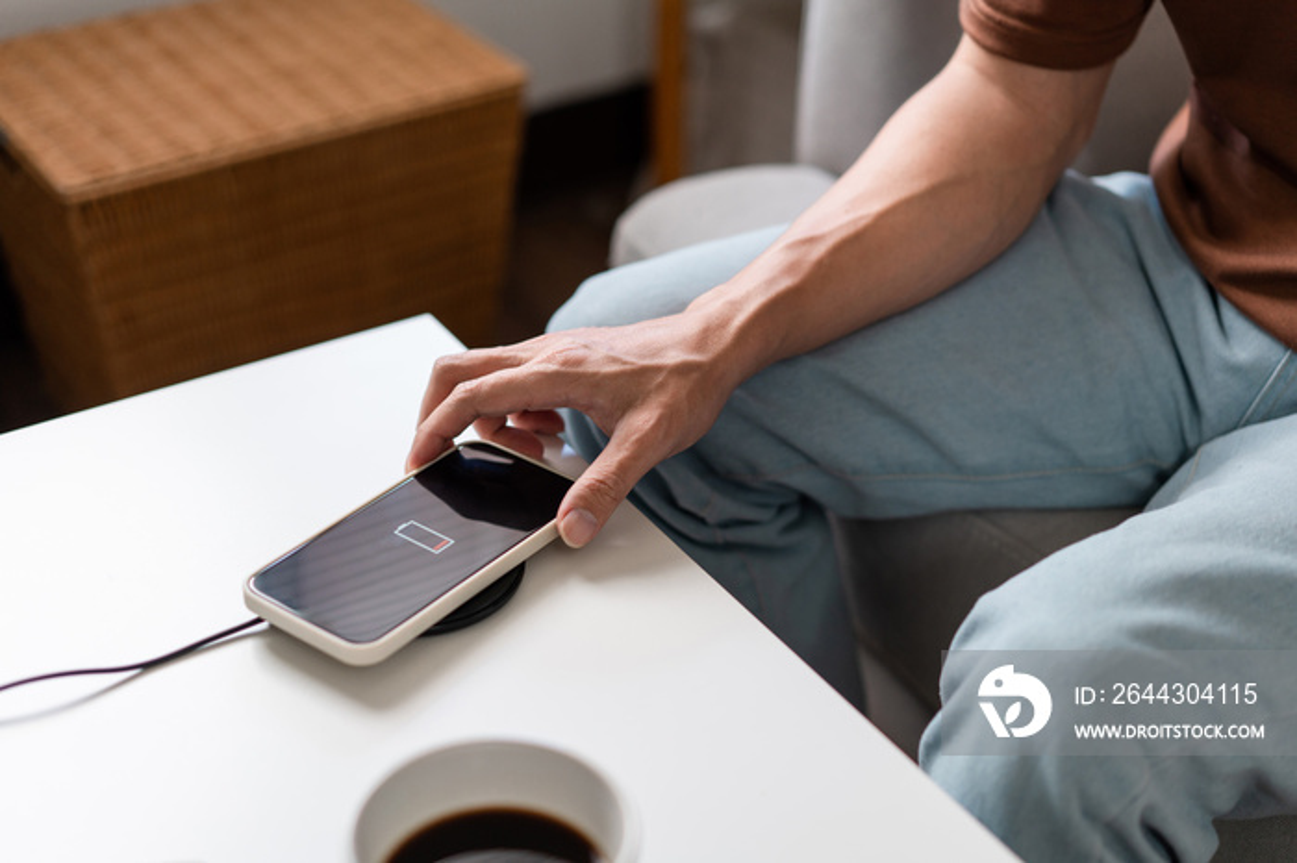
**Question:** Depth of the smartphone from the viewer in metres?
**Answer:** ~0.851m

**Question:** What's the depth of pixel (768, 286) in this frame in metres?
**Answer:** ~0.993m

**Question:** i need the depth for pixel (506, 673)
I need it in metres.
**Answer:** ~0.812m

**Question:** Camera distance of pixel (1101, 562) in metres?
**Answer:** ~0.861m

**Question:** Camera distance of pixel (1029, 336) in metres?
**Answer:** ~1.022m

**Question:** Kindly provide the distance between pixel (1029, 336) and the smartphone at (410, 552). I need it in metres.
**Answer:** ~0.362m

